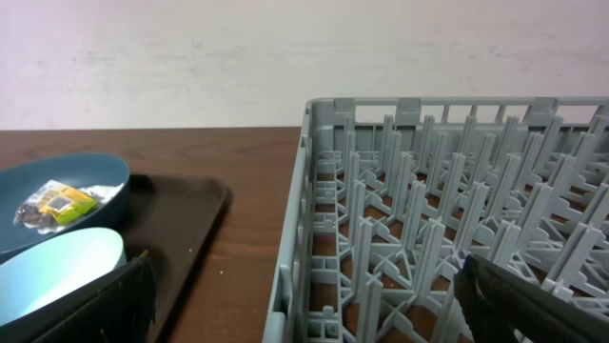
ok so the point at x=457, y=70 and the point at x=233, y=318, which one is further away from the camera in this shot the point at x=457, y=70
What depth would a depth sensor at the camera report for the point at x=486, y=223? approximately 33.8 centimetres
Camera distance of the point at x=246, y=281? approximately 29.8 centimetres
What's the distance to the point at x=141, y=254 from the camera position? approximately 32.2 centimetres
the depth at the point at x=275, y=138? approximately 56.9 centimetres
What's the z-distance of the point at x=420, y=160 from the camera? approximately 43.7 centimetres
